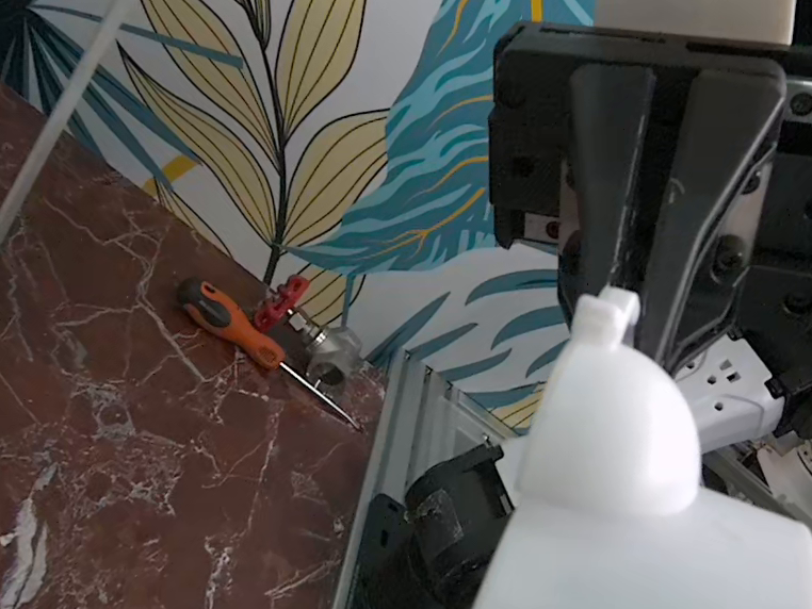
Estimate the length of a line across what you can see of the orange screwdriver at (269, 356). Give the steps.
Physical span ≈ 19.5 cm
Edge pixels: (181, 283), (357, 430)
Apparent span = √((357 - 181)² + (430 - 283)²) = 229 px
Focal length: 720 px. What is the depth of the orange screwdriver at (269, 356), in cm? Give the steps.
Distance = focal length · physical span / apparent span = 720 · 19.5 / 229 = 61.3 cm
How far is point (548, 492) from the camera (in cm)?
9.7
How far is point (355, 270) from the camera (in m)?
0.77
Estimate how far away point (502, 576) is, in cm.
9.1
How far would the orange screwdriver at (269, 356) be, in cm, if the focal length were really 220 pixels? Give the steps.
Distance = focal length · physical span / apparent span = 220 · 19.5 / 229 = 18.7 cm
